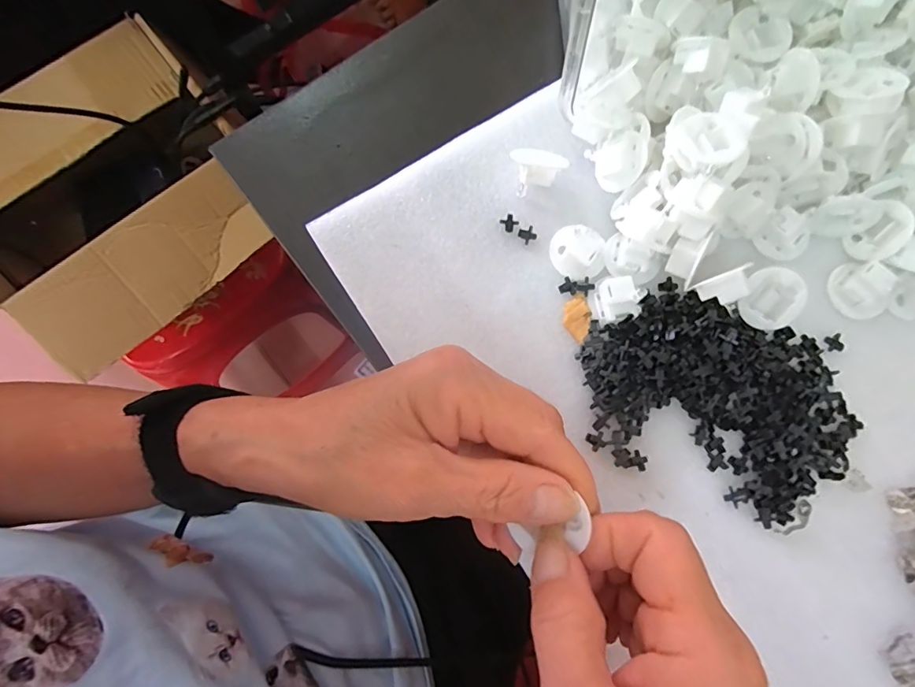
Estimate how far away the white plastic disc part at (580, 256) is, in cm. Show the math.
Opposite edges: (548, 251), (604, 251)
Real size ≈ 3.2 cm
Size in pixels = 604 - 548 = 56 px
Focal length ≈ 480 px
Depth = focal length · real size / size in pixels = 480 · 3.2 / 56 = 27.4 cm
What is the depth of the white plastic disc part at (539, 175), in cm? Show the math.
Opposite edges: (512, 160), (569, 161)
Real size ≈ 3.3 cm
Size in pixels = √((569 - 512)² + (161 - 160)²) = 57 px
Depth = focal length · real size / size in pixels = 480 · 3.3 / 57 = 27.8 cm
